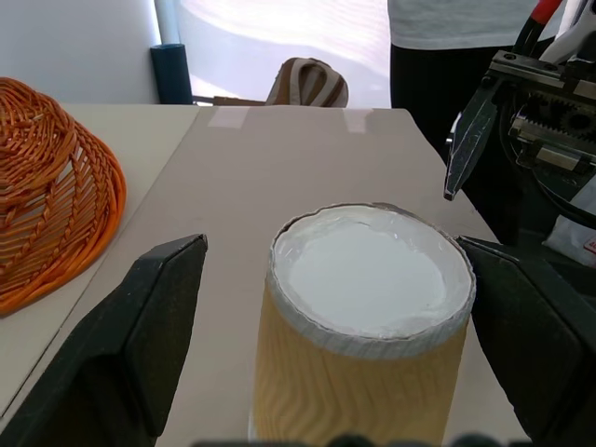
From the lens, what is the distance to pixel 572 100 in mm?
166

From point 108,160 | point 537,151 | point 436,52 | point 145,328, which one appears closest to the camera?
point 145,328

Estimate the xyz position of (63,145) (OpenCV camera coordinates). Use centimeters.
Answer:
(-19.5, -6.5, 30.2)

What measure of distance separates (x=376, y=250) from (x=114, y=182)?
0.349 m

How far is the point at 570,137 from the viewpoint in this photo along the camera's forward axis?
0.175 meters

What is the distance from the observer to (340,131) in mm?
580

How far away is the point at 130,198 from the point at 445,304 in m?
0.394

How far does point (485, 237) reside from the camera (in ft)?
1.192

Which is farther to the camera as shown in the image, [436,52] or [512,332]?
[436,52]

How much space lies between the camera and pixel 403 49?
2.835 feet

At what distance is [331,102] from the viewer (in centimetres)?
126.9

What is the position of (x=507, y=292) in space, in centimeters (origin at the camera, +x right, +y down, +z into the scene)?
(4.4, 1.4, 7.7)

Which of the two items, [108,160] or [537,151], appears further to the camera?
[108,160]

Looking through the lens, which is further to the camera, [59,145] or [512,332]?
[59,145]

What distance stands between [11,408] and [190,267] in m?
0.211

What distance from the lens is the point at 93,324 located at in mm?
62

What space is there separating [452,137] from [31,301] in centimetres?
31.2

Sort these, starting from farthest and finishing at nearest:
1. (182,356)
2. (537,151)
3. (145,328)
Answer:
(537,151), (182,356), (145,328)

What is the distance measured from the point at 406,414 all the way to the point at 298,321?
34 millimetres

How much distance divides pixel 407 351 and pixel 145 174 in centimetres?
43.9

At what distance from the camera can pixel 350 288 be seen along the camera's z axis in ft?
0.271

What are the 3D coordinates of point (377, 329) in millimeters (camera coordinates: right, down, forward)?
(15, 21, 73)

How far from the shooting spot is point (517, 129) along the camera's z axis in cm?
18.9
